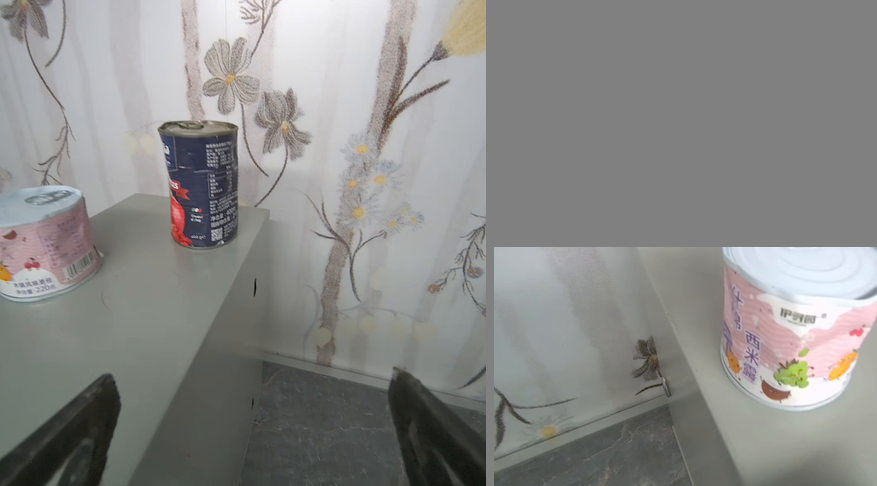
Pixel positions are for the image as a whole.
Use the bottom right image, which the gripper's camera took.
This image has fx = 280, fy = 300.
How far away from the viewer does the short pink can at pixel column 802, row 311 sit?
8.7cm

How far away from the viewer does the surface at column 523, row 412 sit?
53.3cm

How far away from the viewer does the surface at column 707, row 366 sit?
14.9cm

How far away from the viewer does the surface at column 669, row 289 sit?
19.4cm

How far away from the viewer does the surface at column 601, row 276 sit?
42.4cm

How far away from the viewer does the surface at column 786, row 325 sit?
9.4cm

